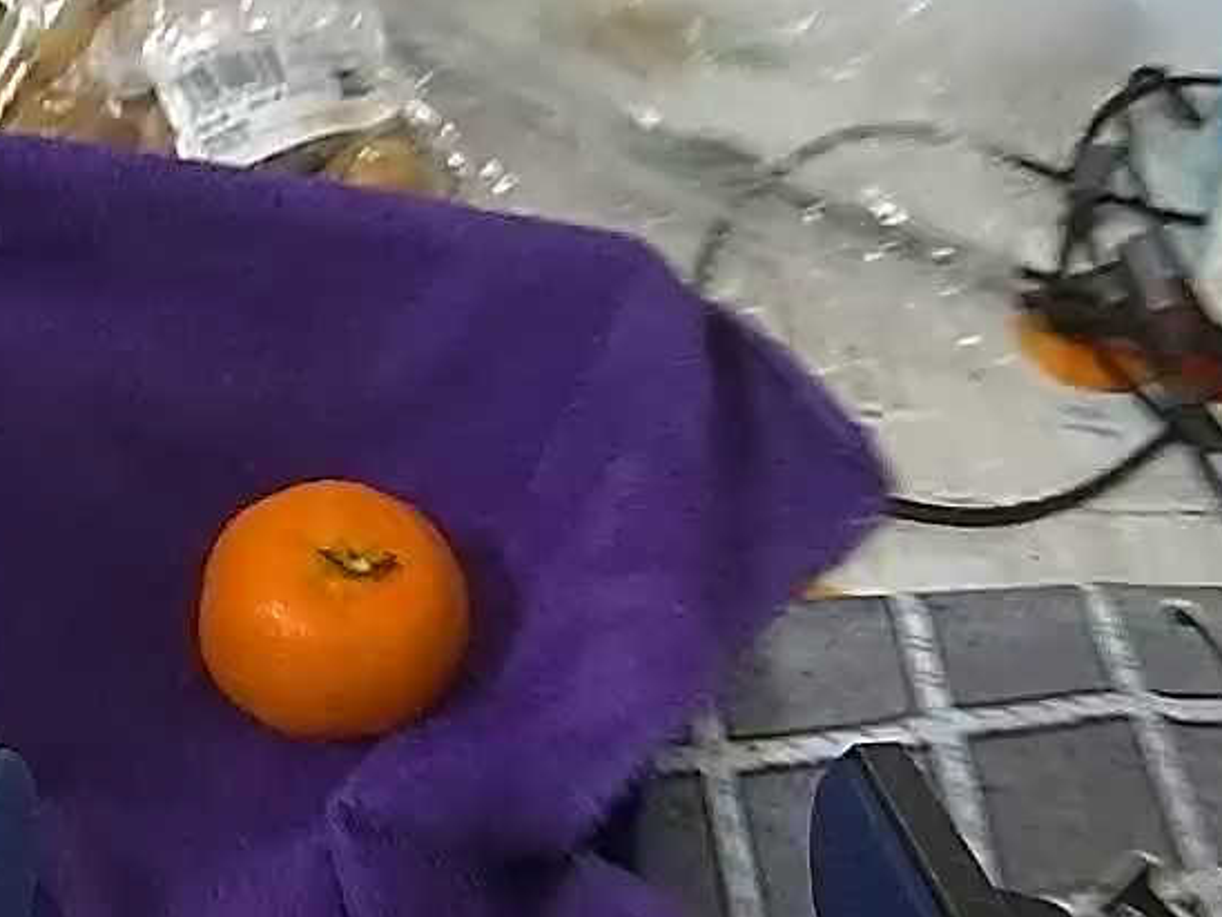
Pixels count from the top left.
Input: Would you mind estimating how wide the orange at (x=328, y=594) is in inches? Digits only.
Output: 1.7
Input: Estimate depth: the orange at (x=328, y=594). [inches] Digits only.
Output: 8.0
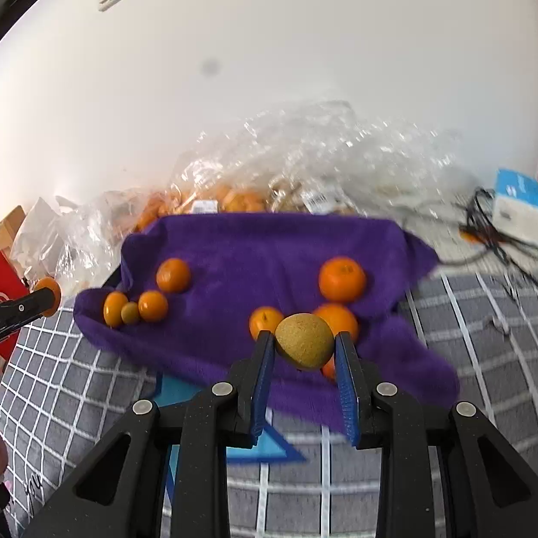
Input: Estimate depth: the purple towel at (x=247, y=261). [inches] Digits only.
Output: 12.0
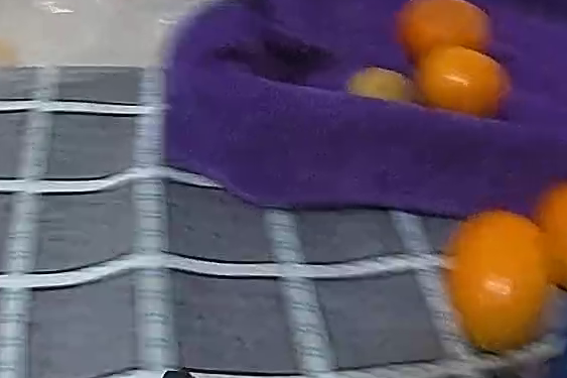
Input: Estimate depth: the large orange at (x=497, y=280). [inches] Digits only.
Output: 6.4
